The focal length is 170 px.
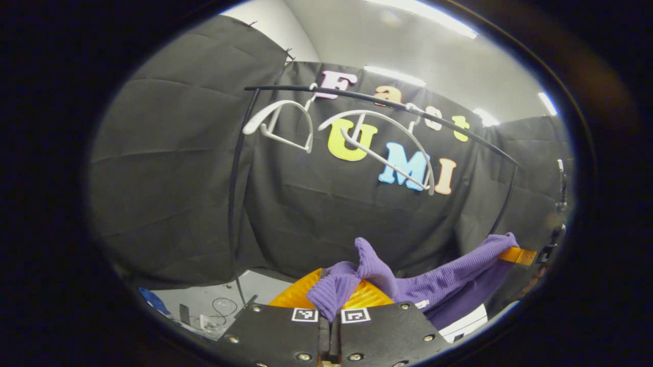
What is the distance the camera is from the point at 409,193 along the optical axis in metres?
1.080

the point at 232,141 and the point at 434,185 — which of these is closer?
the point at 232,141

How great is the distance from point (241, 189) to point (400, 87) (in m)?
1.516

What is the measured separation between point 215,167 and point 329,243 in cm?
92.6

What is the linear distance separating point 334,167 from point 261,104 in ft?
2.432

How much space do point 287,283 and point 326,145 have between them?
3.926ft

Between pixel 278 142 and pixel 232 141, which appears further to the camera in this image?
pixel 278 142

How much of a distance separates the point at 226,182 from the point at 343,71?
1.306 meters

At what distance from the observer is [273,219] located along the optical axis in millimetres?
1045

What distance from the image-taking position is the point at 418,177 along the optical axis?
1.069m

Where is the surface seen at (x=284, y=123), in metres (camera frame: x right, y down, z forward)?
(-0.303, -0.494, 1.038)

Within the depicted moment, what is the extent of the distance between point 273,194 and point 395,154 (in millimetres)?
906

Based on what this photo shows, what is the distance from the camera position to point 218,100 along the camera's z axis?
2.056 ft

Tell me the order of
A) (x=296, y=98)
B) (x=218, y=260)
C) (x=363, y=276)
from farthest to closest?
(x=296, y=98), (x=218, y=260), (x=363, y=276)

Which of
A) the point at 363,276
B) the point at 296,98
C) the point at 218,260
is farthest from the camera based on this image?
the point at 296,98

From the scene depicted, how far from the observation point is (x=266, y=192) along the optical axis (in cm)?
103.7

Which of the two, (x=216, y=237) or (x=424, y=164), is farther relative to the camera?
(x=424, y=164)

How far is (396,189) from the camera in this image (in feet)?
3.539

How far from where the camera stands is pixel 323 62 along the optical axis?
1.029m

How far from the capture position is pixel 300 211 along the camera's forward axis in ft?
3.457

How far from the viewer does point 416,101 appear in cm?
102.8

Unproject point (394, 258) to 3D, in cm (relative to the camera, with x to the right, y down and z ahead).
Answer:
(55.6, 68.4, 114.7)

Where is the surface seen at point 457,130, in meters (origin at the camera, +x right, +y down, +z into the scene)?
(0.319, -0.155, 0.282)
